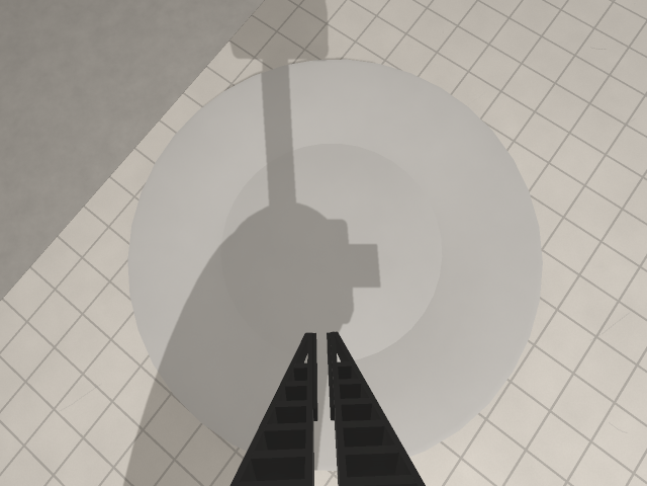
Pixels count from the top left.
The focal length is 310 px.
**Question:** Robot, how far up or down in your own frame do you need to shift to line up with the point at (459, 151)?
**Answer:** 2.1 inches up.

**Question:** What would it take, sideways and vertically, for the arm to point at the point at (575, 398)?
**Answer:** 6.0 inches to the right, then 2.8 inches down.

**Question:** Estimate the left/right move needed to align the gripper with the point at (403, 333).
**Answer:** 2.0 inches to the right.

